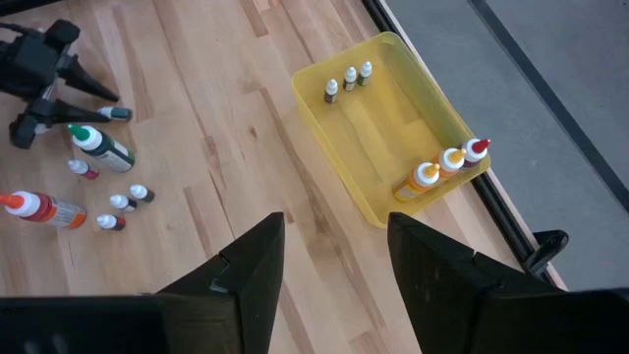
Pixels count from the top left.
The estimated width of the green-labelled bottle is three centimetres.
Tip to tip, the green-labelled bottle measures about ten centimetres.
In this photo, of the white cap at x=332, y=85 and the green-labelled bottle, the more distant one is the white cap.
